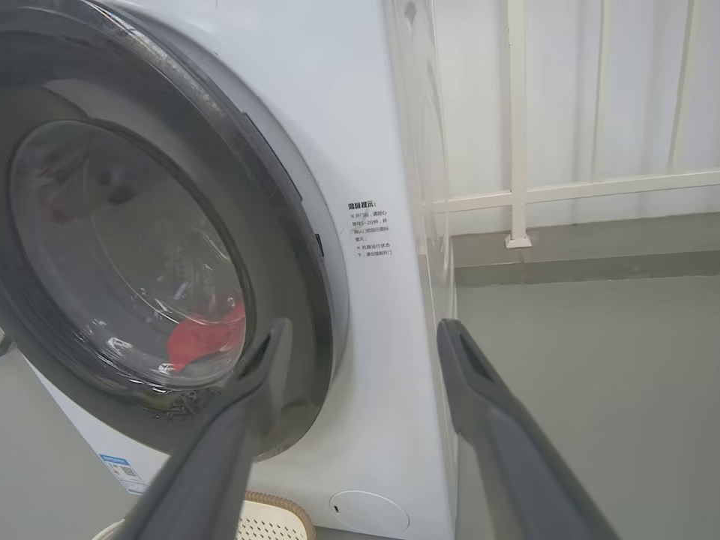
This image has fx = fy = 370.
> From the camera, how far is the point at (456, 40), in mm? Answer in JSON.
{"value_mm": 879}
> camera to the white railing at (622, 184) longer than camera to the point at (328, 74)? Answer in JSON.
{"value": true}
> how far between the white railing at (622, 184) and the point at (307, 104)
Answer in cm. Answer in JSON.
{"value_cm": 98.6}
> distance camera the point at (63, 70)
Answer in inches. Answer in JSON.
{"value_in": 9.5}
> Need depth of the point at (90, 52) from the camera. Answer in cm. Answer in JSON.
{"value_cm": 22.3}
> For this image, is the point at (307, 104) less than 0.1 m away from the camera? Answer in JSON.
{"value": false}
